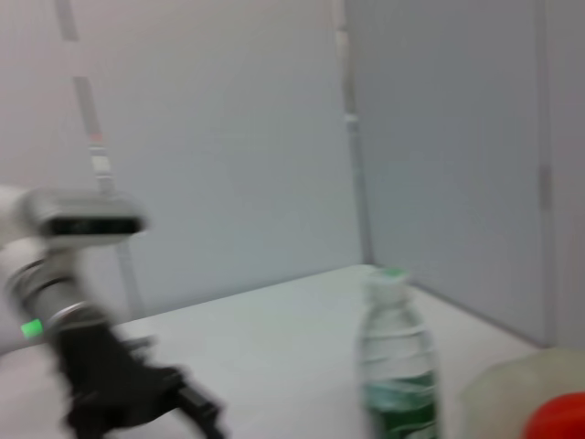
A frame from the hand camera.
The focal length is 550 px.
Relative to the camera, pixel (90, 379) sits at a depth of 406 mm.
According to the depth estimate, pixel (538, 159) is 577 mm from the camera.
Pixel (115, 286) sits 842 mm from the camera.
